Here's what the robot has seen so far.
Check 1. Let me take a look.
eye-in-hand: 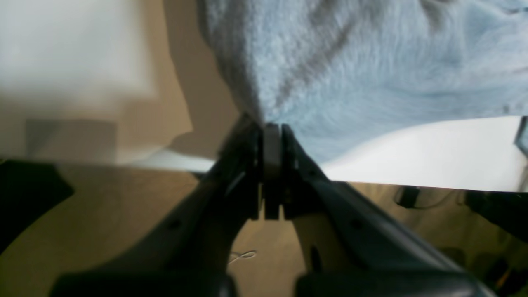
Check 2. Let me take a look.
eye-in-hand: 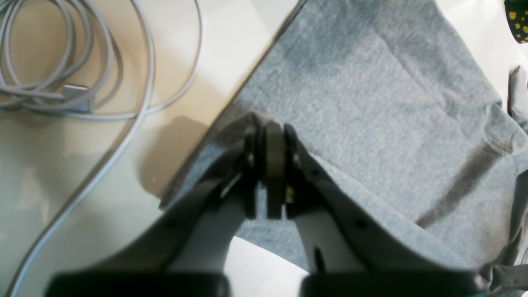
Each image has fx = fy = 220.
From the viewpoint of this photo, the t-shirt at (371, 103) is 25.1 centimeters away.
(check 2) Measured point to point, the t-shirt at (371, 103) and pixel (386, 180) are 9.2 centimeters apart.
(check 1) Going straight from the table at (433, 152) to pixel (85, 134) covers 30.0 centimeters.
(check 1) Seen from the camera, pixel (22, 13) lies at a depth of 12.0 centimeters.
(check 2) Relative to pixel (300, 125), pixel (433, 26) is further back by 4.1 centimeters.
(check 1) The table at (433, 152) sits 22.6 centimeters from the camera.
